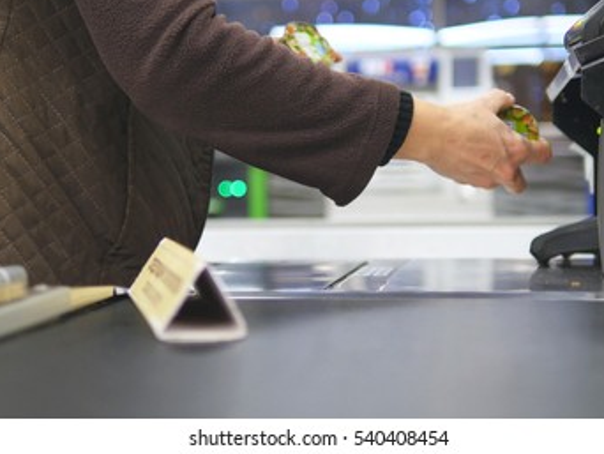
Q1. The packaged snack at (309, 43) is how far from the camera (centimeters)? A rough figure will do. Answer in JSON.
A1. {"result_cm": 161}

